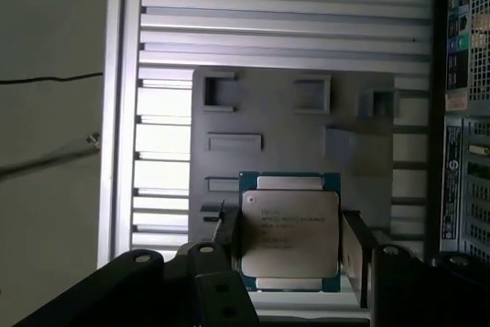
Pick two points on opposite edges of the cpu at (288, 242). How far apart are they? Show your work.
Physical span ≈ 5.1 cm
Endpoints: (288, 290), (290, 173)
Span in pixels = sqrt((290 - 288)^2 + (290 - 173)^2) = 117 px
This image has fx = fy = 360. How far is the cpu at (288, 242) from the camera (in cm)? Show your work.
Depth = focal length * physical span / span in pixels = 360 * 5.1 / 117 = 15.7 cm
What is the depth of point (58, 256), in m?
1.210
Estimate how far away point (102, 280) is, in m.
0.090
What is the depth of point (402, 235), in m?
0.396
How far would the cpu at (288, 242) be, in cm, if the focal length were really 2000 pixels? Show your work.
Depth = focal length * physical span / span in pixels = 2000 * 5.1 / 117 = 87.2 cm
